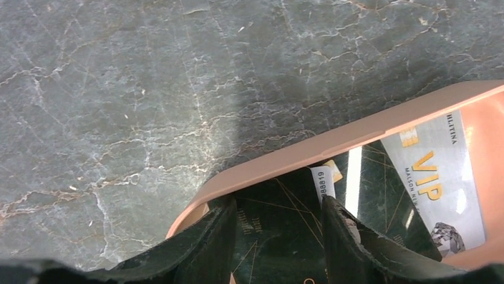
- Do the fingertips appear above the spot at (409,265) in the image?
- yes
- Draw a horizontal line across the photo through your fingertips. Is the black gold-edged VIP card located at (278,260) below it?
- yes
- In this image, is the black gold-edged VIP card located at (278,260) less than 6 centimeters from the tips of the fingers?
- yes
